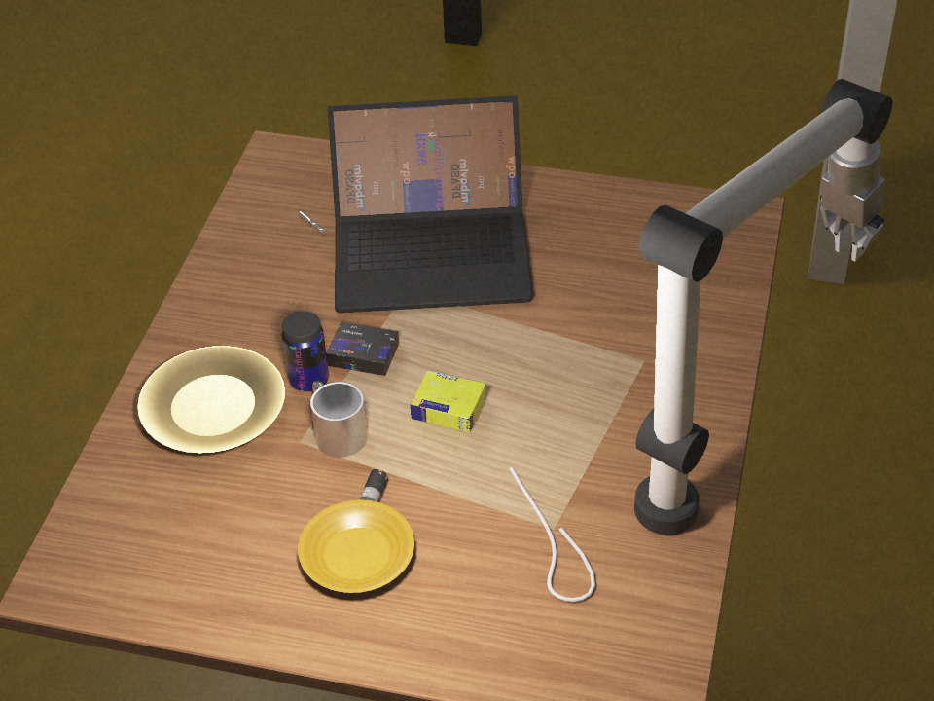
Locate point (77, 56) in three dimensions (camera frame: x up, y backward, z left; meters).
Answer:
(0.851, -4.633, 1.130)

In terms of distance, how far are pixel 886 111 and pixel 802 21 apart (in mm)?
2653

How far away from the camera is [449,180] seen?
260.9 cm

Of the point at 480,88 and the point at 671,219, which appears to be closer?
the point at 671,219

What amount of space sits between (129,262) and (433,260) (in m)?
1.651

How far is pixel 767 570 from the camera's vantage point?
3.264m

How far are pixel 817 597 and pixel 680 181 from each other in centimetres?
133.4

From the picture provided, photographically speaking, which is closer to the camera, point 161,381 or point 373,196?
point 161,381

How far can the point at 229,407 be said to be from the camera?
2342 mm

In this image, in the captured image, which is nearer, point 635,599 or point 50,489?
point 635,599

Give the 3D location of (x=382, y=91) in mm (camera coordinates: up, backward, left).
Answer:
(725, -4471, 235)

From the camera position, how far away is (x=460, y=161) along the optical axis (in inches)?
102.52

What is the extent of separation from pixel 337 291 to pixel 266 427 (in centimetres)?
30.4

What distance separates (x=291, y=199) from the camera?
8.799 ft

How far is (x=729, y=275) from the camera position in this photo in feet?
8.260

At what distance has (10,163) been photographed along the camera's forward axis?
4290mm

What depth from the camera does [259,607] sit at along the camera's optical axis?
209.2cm
